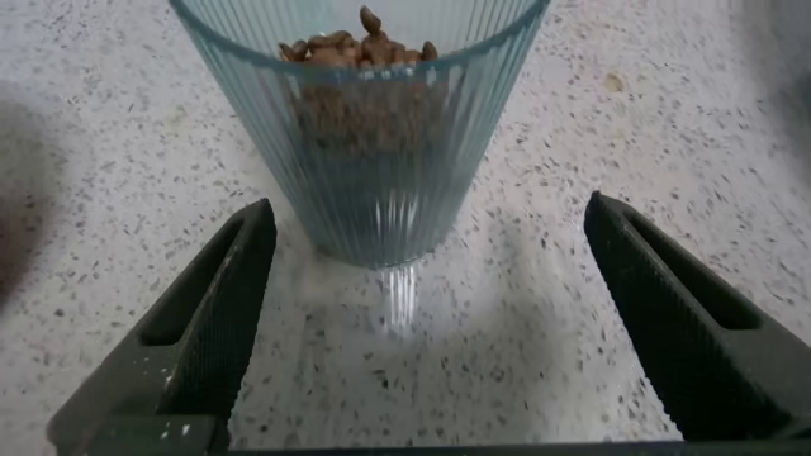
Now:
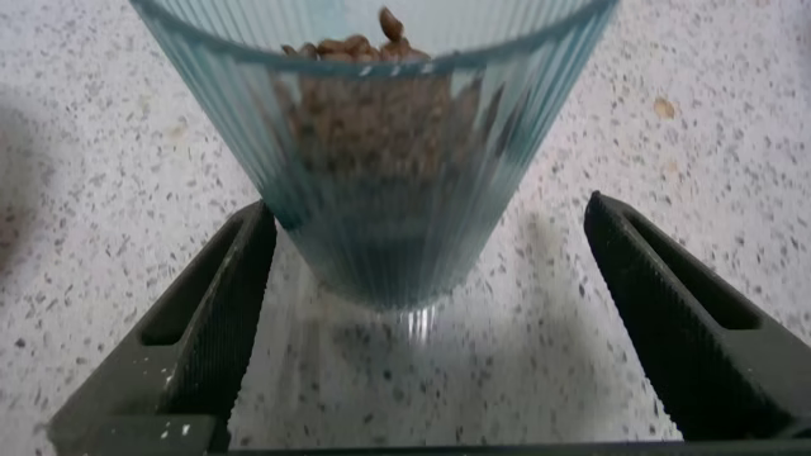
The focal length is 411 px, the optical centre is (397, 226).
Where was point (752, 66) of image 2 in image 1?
[689, 43]
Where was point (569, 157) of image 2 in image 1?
[531, 130]
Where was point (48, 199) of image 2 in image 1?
[64, 186]
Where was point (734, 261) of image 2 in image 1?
[669, 213]
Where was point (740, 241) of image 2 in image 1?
[675, 196]
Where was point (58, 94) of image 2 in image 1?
[58, 88]
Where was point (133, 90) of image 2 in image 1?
[131, 83]
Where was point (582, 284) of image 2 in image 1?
[543, 237]
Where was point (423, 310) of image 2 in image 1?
[410, 266]
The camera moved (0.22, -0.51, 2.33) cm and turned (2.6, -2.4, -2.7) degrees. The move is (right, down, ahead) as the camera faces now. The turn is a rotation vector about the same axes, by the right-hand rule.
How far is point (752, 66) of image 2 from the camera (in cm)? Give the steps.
In image 1: (689, 43)
Lens distortion: small
Without the rotation = (689, 43) rotated by (-2.6, 2.4, 2.7) degrees = (718, 74)
Disparity in x = 718 - 752 = -34 px
Pixels from centre = 718 - 397 = 321 px
Depth = (focal length × move right - pixels from centre × move ahead) / disparity = (411 × 0.22 - 321 × 2.33) / (-34) = (90.42 - 747.93) / (-34) = -657.51 / (-34) = 19.3 cm
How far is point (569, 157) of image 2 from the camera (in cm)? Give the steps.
In image 1: (531, 130)
Lens distortion: small
Without the rotation = (531, 130) rotated by (-2.6, 2.4, 2.7) degrees = (553, 155)
Disparity in x = 553 - 569 = -16 px
Pixels from centre = 553 - 397 = 156 px
Depth = (focal length × move right - pixels from centre × move ahead) / disparity = (411 × 0.22 - 156 × 2.33) / (-16) = (90.42 - 363.48) / (-16) = -273.06 / (-16) = 17.1 cm
